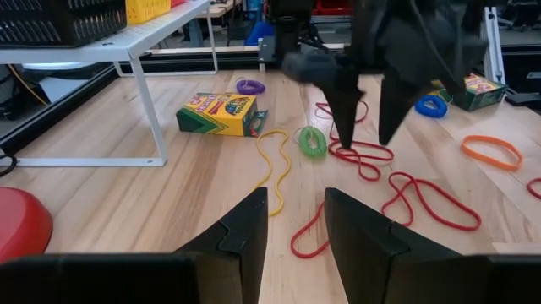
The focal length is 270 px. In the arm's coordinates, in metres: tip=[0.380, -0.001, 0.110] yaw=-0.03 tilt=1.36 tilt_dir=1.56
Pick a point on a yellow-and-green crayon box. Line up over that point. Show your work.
Yellow-and-green crayon box: pixel (222, 114)
Going straight down, the gripper lands: below the picture
Offset right in the picture: about -0.084 m
Offset up in the picture: about 0.256 m
Picture right, in the arm's axes = (cos(yaw), sin(yaw)) = (cos(-0.03), sin(-0.03)) = (1.000, -0.030)
Picture up, in the arm's axes = (-sin(yaw), cos(yaw)) = (0.030, 1.000)
Move = offset right * picture right + offset up * picture up = -0.084 * (1.000, -0.030) + 0.256 * (0.030, 1.000) = (-0.076, 0.259) m
Goal = tip + move = (0.380, -0.001) + (-0.076, 0.259) = (0.304, 0.258) m
Distance to move = sqrt((-0.076)^2 + 0.259^2) = 0.270 m
Lined up before moving (within 0.02 m)? 0.270 >= 0.02, so no
